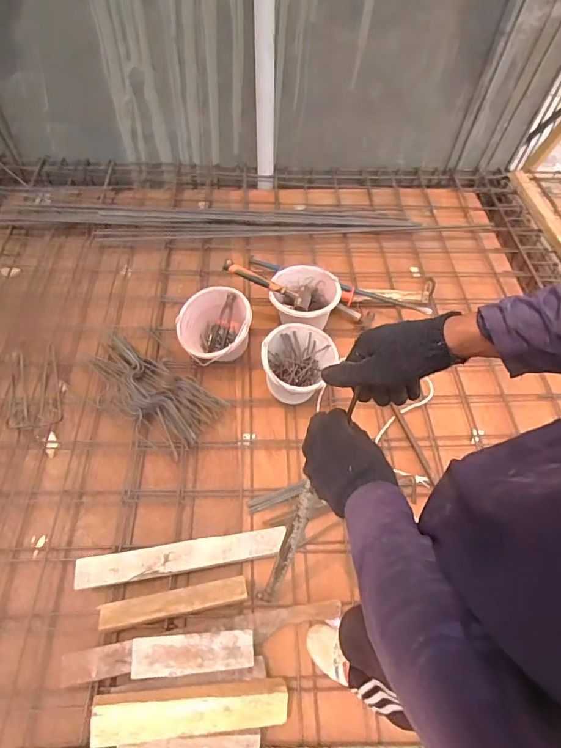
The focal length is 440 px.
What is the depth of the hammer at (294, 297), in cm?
146.2
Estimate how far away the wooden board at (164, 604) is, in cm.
100.7
